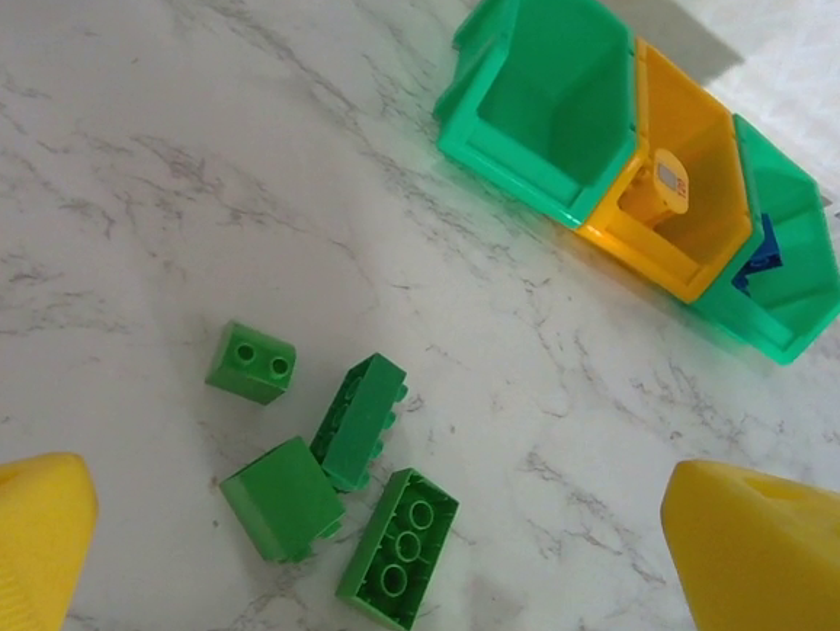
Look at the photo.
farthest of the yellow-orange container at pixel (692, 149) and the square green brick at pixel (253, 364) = yellow-orange container
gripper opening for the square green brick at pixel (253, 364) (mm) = 33
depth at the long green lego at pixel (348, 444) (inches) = 9.9
